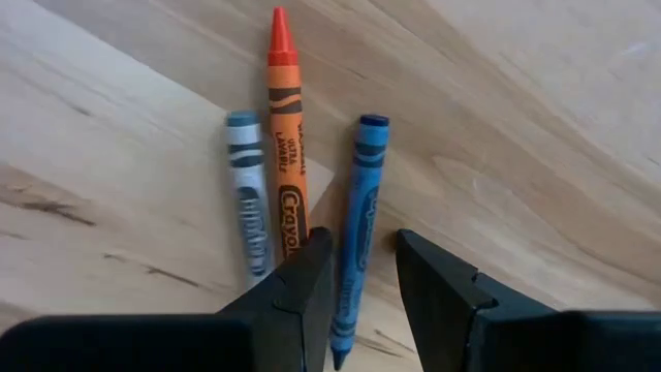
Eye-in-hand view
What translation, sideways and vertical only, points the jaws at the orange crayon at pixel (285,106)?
left by 2.4 cm and up by 4.4 cm
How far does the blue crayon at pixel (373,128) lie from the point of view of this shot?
9.1 cm
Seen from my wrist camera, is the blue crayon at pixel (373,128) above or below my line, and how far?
up by 3.8 cm
